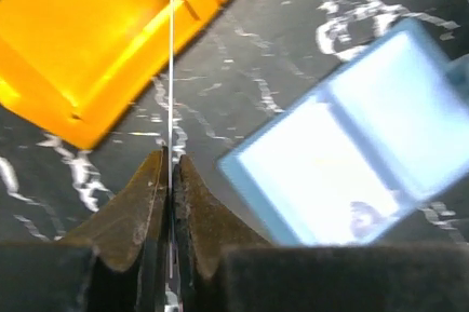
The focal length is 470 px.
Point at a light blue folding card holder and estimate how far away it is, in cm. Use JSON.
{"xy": [390, 129], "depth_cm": 29.7}
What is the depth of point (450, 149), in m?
0.293
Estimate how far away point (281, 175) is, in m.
0.299
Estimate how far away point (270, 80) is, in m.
0.311
